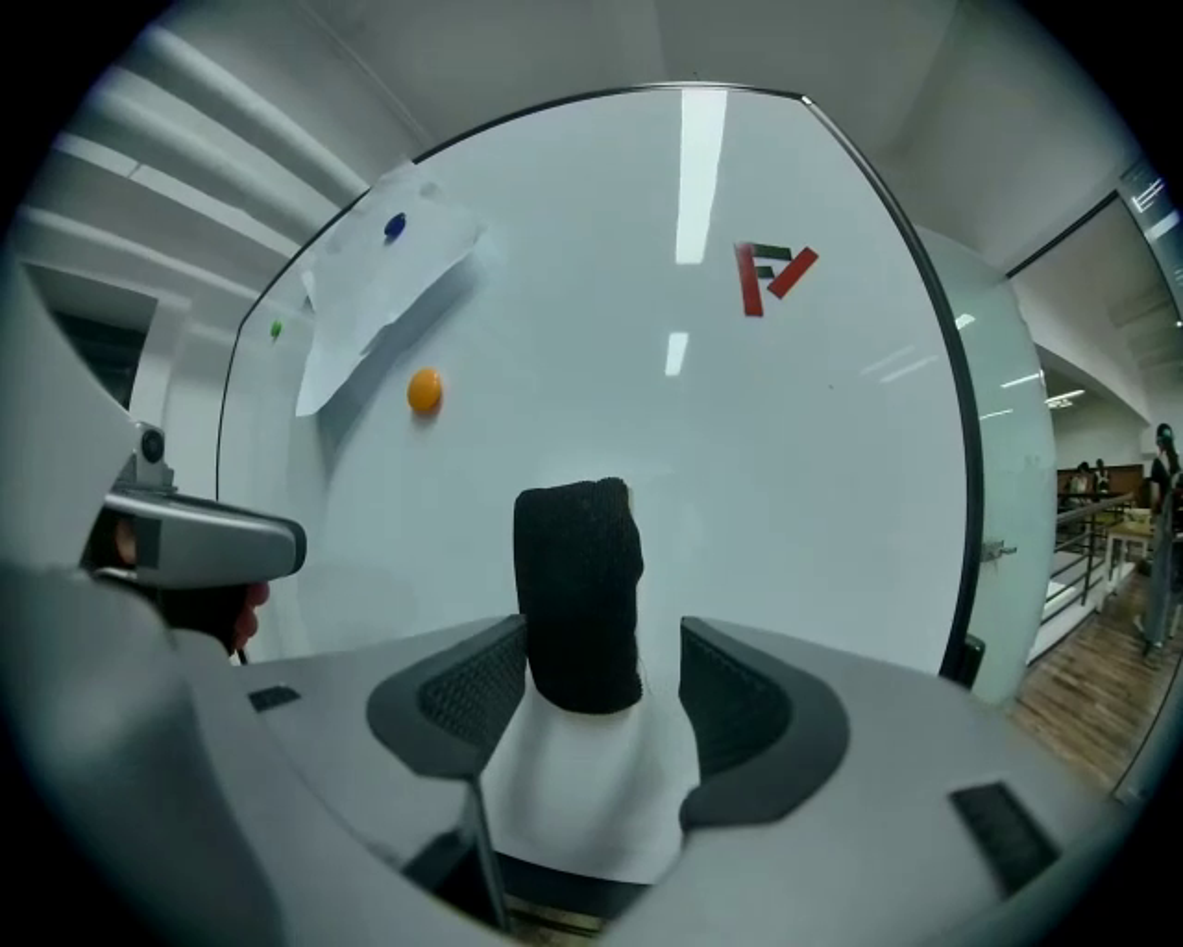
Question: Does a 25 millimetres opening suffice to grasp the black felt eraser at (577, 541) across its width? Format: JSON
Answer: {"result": false}

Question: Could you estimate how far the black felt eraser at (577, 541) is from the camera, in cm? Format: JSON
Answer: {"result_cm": 11.0}

